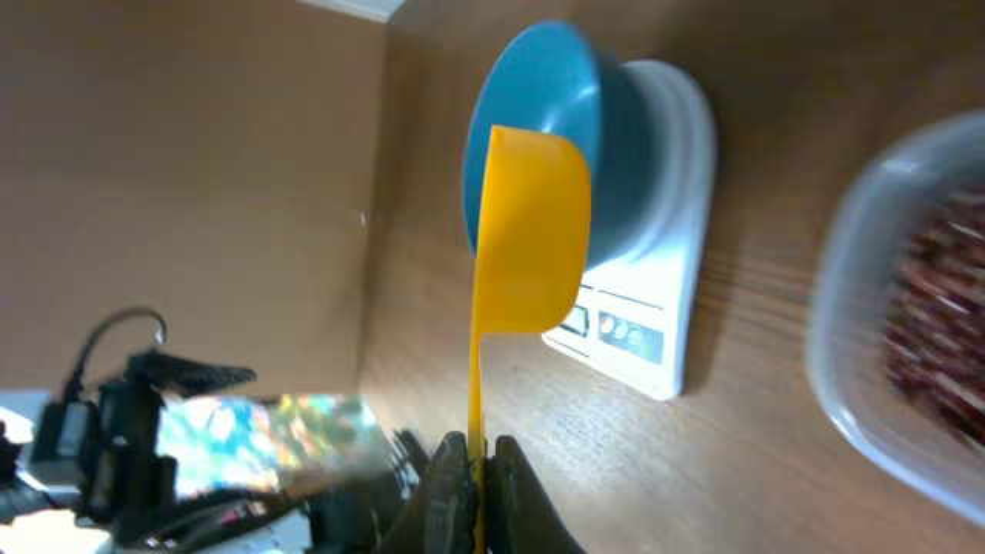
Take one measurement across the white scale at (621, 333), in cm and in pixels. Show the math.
Physical size: about 20.5 cm
Edges: (609, 375), (695, 84)
Apparent size = sqrt((695 - 609)^2 + (375 - 84)^2) = 303 px
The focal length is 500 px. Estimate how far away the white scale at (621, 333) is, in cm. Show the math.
Depth = focal length * physical size / apparent size = 500 * 20.5 / 303 = 33.8 cm
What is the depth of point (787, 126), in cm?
27.2
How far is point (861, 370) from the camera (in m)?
0.234
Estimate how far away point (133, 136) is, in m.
0.891
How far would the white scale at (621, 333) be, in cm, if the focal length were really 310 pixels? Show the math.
Depth = focal length * physical size / apparent size = 310 * 20.5 / 303 = 21.0 cm
